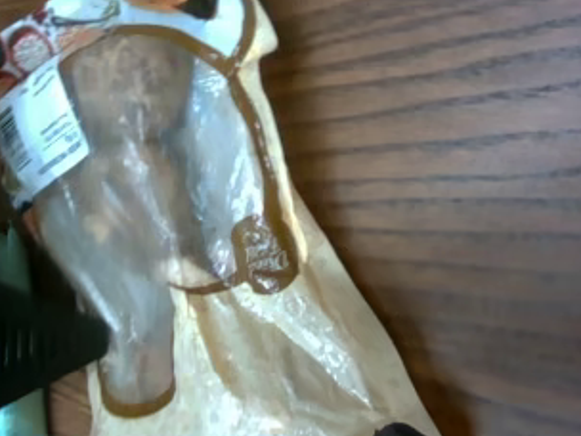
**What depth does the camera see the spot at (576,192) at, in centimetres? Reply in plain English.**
17.2cm from the camera.

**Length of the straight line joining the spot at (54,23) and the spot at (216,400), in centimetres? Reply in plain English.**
roughly 13.6cm

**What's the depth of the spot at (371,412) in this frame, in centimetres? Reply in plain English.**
It's about 18.7cm away.

